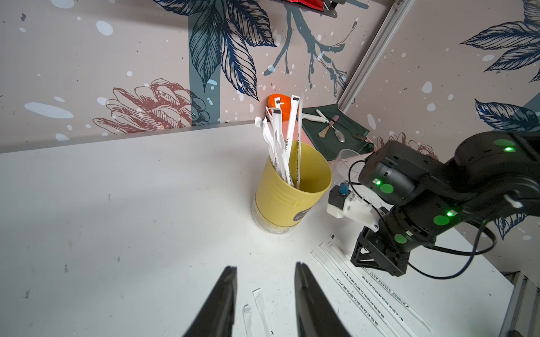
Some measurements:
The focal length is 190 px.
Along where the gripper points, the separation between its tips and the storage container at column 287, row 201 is 187 millimetres.
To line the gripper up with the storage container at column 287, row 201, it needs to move 34 millimetres to the right.
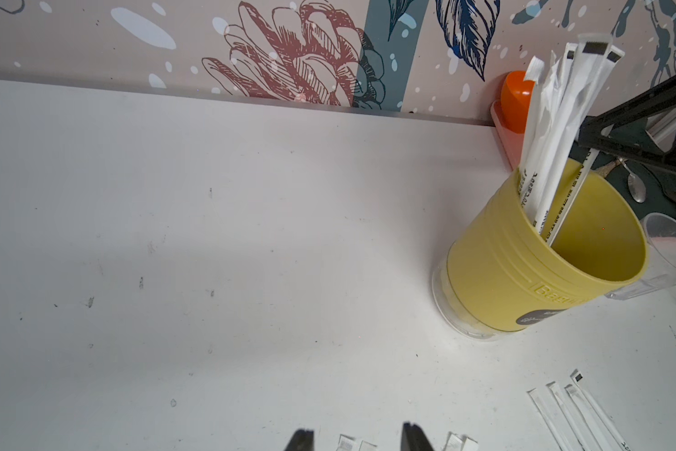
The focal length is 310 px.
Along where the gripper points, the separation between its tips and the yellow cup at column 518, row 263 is 145 millimetres.
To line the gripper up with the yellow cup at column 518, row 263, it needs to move 121 millimetres to the right.
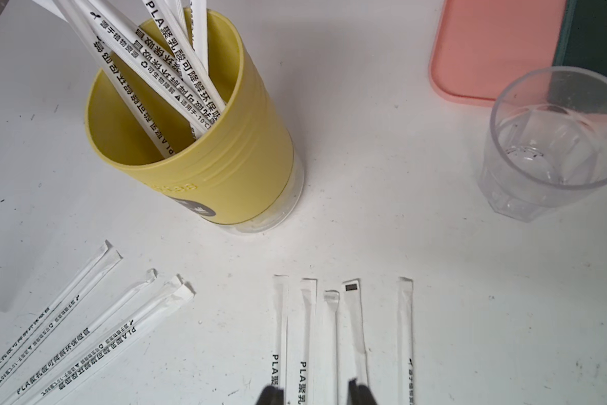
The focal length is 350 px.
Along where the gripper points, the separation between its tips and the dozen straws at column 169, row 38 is 199 millimetres.
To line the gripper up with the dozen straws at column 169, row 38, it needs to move 100 millimetres to the left.
